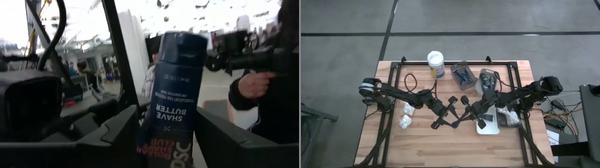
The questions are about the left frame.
Along the gripper's own axes, the dark blue tube near column 175, row 93 is offset from the fingertips by 0.5 cm right, 2.0 cm up and 1.3 cm back.
